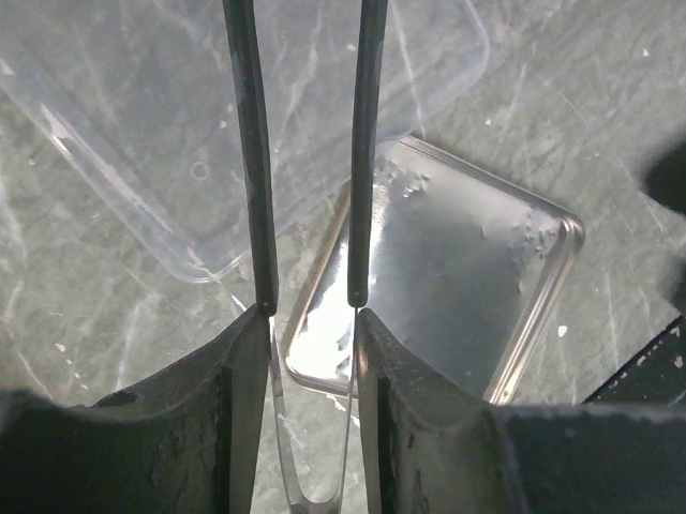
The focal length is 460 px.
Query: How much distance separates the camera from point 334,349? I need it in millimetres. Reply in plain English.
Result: The camera is separated from point 334,349 by 333 millimeters.
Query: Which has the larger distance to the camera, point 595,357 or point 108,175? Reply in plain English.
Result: Ranking point 595,357 and point 108,175 by depth, the farther comes out as point 595,357.
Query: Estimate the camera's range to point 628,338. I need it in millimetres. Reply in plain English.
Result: In this image, the depth of point 628,338 is roughly 400 millimeters.
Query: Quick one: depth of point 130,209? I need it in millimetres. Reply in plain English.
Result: Point 130,209 sits 278 millimeters from the camera.
